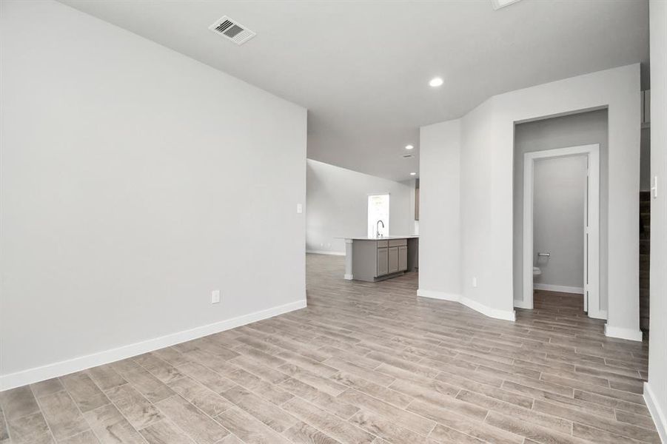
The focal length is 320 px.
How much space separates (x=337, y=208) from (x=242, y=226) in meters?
9.88

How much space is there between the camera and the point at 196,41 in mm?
2949

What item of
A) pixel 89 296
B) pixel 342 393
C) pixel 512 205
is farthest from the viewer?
pixel 512 205

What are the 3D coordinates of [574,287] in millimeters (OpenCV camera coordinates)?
(4264, 1161, 5723)

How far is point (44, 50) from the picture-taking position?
7.79 ft

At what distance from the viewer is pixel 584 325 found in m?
3.76

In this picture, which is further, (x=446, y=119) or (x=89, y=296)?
(x=446, y=119)

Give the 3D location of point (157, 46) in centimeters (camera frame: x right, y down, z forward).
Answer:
(-163, -163, 299)

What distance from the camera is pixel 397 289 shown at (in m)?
5.91

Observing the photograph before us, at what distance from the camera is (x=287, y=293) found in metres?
4.26

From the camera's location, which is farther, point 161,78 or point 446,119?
point 446,119

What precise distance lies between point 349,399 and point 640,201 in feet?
13.0

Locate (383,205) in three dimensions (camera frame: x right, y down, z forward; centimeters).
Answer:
(189, -63, 1227)

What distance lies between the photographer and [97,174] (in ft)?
8.59

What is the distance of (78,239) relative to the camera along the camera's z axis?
8.25 ft

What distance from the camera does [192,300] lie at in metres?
3.23

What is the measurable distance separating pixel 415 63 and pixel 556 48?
4.19 ft

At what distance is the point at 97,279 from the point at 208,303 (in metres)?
1.05

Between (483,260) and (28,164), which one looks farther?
(483,260)

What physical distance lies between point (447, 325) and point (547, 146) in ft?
9.19

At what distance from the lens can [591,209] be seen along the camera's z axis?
4.10 metres

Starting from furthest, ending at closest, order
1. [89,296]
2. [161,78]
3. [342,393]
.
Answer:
1. [161,78]
2. [89,296]
3. [342,393]

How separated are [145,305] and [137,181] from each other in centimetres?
111
